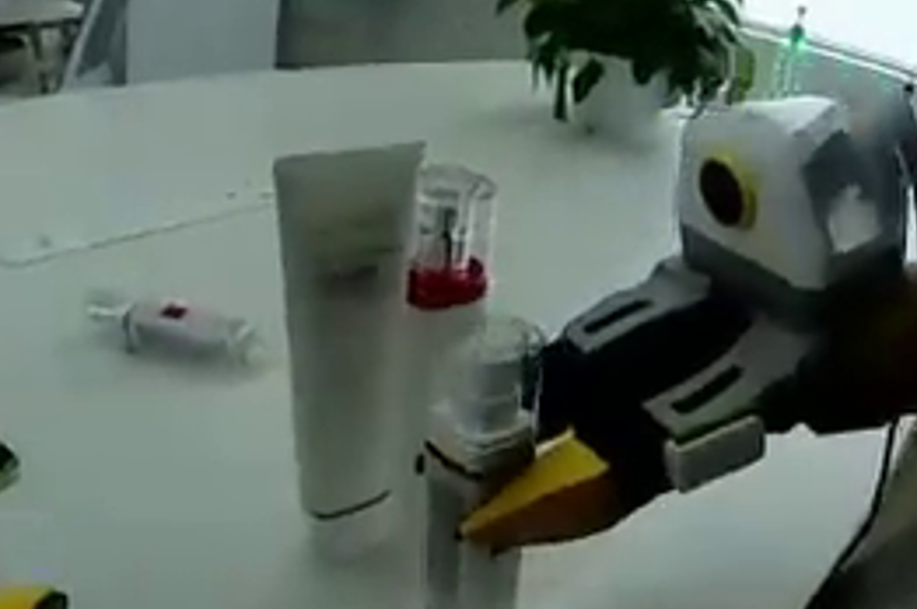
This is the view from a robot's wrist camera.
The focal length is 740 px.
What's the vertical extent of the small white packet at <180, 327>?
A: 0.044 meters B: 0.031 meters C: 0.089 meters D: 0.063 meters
B

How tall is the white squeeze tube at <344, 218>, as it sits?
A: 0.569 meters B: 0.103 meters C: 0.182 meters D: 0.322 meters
C

